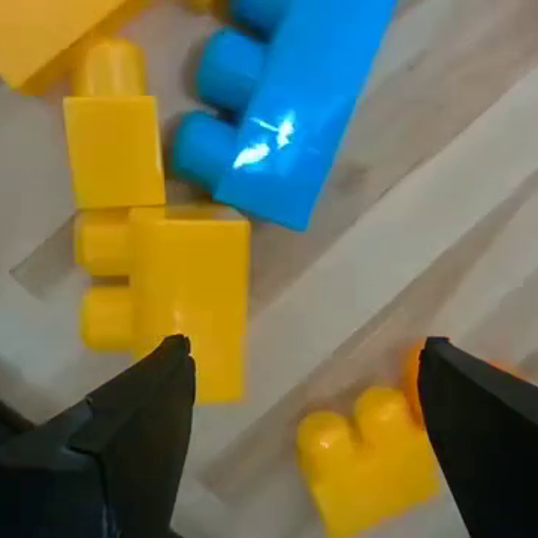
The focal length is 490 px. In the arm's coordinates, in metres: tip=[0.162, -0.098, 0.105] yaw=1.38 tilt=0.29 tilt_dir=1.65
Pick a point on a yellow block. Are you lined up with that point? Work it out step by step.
Yellow block: at (181, 244)
Spot straight below the gripper: (250, 289)
Error right in the picture ≈ -0.021 m
Error up in the picture ≈ 0.016 m
Picture right, in the arm's axes = (cos(yaw), sin(yaw)) = (cos(1.38), sin(1.38)) = (0.190, 0.982)
Picture up, in the arm's axes = (-sin(yaw), cos(yaw)) = (-0.982, 0.190)
Move = error right × picture right + error up × picture up = -0.021 × (0.190, 0.982) + 0.016 × (-0.982, 0.190) = (-0.020, -0.018) m
Goal = tip + move = (0.162, -0.098) + (-0.020, -0.018) = (0.142, -0.116) m
Distance to move = √((-0.020)² + (-0.018)²) = 0.027 m
Lined up (within 0.02 m)? 0.027 ≥ 0.02, so no
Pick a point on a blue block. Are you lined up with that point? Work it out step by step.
Blue block: at (284, 81)
Spot straight below the gripper: (250, 289)
Error right in the picture ≈ 0.020 m
Error up in the picture ≈ 0.068 m
Picture right, in the arm's axes = (cos(yaw), sin(yaw)) = (cos(1.38), sin(1.38)) = (0.190, 0.982)
Picture up, in the arm's axes = (-sin(yaw), cos(yaw)) = (-0.982, 0.190)
Move = error right × picture right + error up × picture up = 0.020 × (0.190, 0.982) + 0.068 × (-0.982, 0.190) = (-0.063, 0.033) m
Goal = tip + move = (0.162, -0.098) + (-0.063, 0.033) = (0.099, -0.065) m
Distance to move = √((-0.063)² + 0.033²) = 0.071 m
Lined up (within 0.02 m)? 0.071 ≥ 0.02, so no
